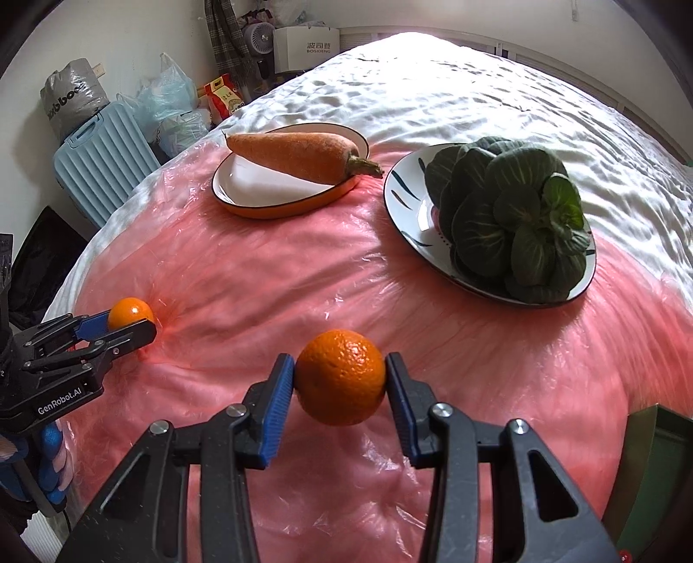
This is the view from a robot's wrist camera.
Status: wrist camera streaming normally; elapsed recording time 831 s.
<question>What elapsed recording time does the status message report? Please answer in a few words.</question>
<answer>831 s</answer>
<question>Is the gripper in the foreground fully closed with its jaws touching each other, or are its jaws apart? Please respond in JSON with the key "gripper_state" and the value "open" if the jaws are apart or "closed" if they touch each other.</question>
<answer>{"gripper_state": "open"}</answer>
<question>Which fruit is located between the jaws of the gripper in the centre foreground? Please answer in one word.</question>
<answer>Orange</answer>
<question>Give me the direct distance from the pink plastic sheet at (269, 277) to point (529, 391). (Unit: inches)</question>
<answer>roughly 7.2 inches</answer>
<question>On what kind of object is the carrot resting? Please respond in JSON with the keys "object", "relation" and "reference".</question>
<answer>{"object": "carrot", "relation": "on", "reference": "plate"}</answer>
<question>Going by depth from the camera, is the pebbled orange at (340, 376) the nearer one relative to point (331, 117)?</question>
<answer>yep</answer>
